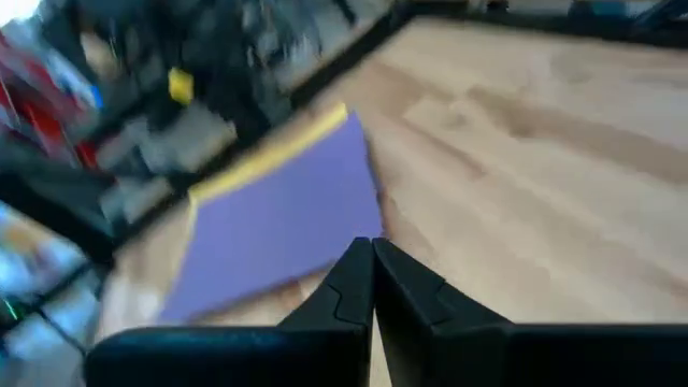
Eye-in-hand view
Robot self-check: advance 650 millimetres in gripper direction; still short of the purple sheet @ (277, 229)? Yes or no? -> No
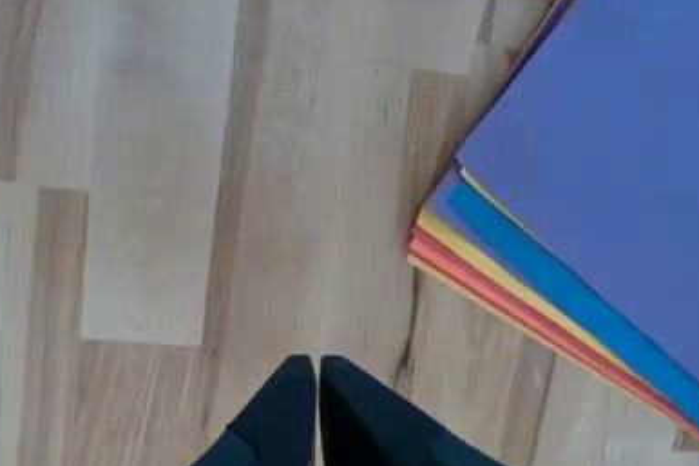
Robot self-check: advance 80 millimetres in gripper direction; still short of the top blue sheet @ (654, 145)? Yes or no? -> Yes
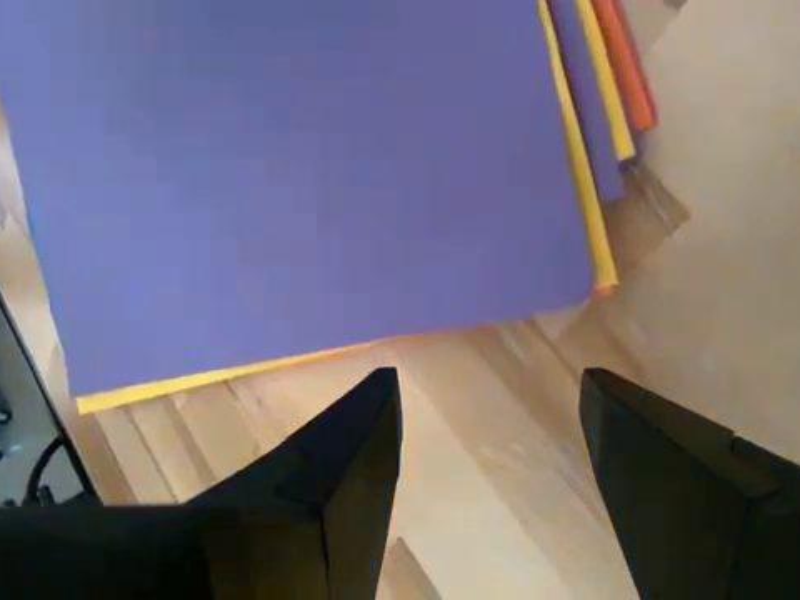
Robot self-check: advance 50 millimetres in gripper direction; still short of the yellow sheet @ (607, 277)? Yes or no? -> No
